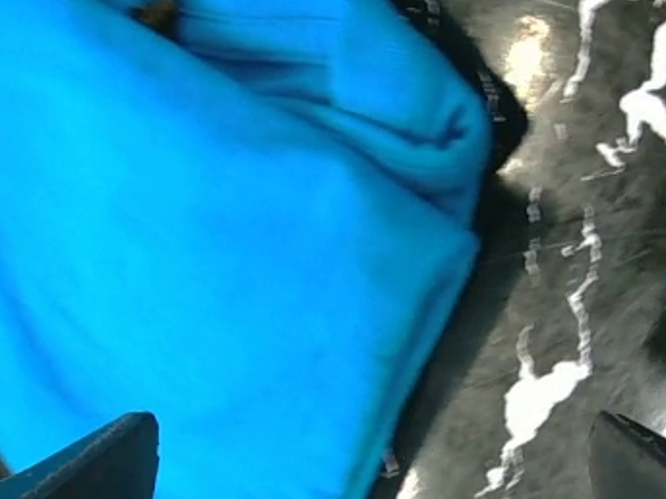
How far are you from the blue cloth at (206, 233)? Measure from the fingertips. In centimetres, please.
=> about 7.2 centimetres
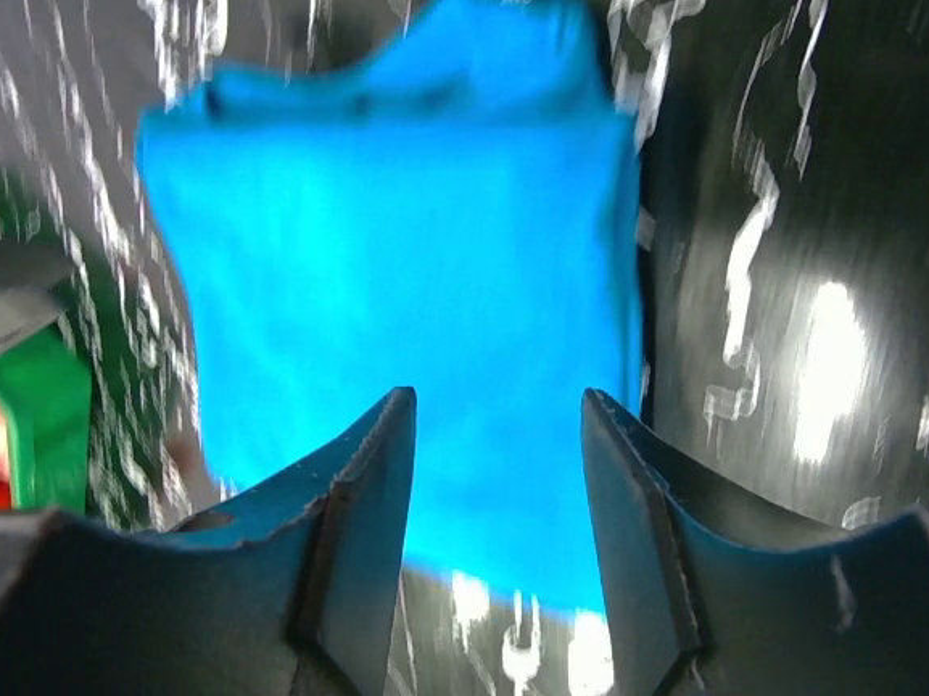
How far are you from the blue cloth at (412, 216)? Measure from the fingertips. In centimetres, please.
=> about 8.1 centimetres
